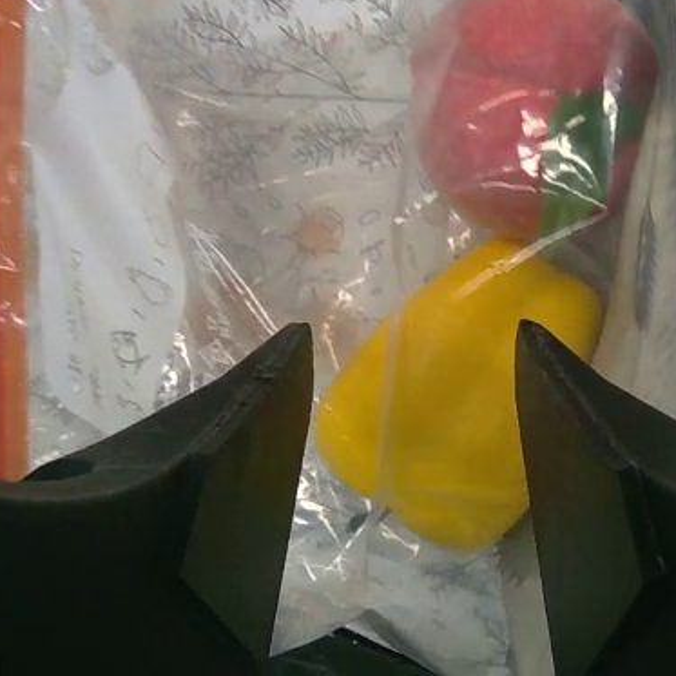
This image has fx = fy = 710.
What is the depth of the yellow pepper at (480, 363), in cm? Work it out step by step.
Actual size ≈ 7.9 cm
Edges: (390, 507), (546, 261)
Apparent size = √((546 − 390)² + (507 − 261)²) = 291 px
Distance = focal length × actual size / apparent size = 710 × 7.9 / 291 = 19.3 cm
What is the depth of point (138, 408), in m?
0.197
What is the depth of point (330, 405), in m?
0.197
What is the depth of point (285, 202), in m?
0.272
